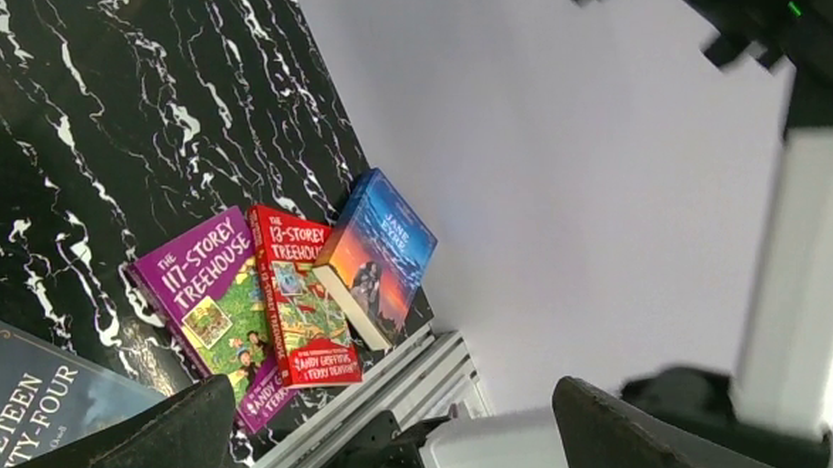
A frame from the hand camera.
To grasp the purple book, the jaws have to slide left.
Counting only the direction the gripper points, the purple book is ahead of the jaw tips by 286 mm.
